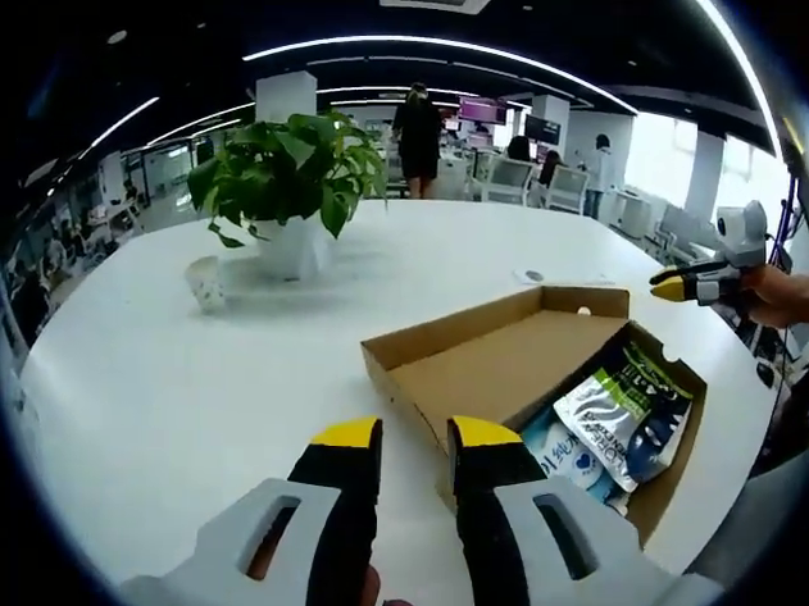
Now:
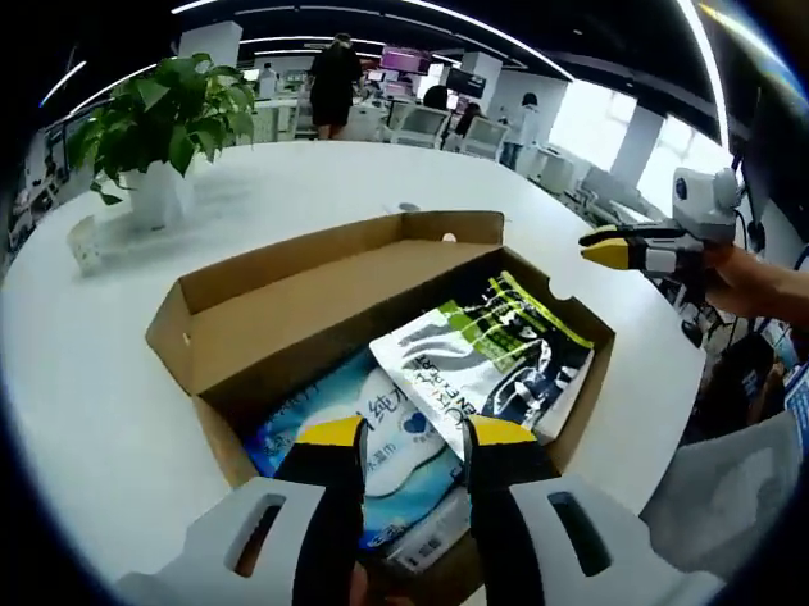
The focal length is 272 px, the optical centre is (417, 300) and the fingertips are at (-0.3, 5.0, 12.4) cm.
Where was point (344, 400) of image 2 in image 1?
[534, 447]
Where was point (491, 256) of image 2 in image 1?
[623, 330]
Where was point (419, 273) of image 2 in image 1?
[580, 349]
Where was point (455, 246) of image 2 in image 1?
[591, 319]
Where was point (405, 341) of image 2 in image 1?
[576, 401]
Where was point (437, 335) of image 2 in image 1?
[595, 395]
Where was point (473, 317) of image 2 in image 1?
[616, 380]
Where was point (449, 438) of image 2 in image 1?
[610, 469]
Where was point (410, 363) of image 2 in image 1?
[581, 417]
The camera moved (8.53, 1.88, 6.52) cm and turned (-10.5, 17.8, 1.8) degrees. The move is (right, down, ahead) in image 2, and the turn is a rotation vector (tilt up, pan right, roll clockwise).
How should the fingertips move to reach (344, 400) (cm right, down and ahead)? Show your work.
Match in image 1: (534, 447)
Lens distortion: too large to triangulate
Estimated depth ≈ 16.7 cm
Right of the camera ≈ -4.9 cm
Down from the camera ≈ 6.6 cm
From the fingertips = (right, down, depth) - fingertips = (-4.9, 6.6, 16.7) - (-0.3, 5.0, 12.4) = (-4.6, 1.6, 4.3) cm
Would the fingertips close on that exact spot? no
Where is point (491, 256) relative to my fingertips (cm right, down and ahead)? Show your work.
Match in image 1: (623, 330)
Lens distortion: too large to triangulate
Estimated depth ≈ 26.0 cm
Right of the camera ≈ 7.3 cm
Down from the camera ≈ -4.3 cm
From the fingertips = (right, down, depth) - fingertips = (7.3, -4.3, 26.0) - (-0.3, 5.0, 12.4) = (7.6, -9.3, 13.6) cm
Would the fingertips close on that exact spot? no
